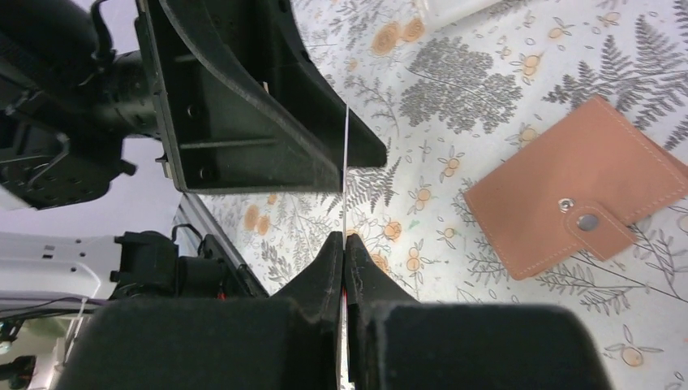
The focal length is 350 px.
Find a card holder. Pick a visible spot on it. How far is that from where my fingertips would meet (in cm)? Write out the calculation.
Where the fingertips would meet: pixel (345, 242), depth: about 14.9 cm
Card holder: pixel (603, 178), depth: about 20.1 cm
Ahead = object depth - fingertip depth = 20.1 - 14.9 = 5.2 cm
Right of the fingertips: about 14.9 cm
Down from the fingertips: about -3.0 cm
Total distance = sqrt(ahead^2 + right^2 + down^2) = sqrt(5.2^2 + 14.9^2 + (-3.0)^2) = 16.1 cm
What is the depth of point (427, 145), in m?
0.319
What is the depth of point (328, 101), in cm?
19.1
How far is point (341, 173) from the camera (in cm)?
15.0
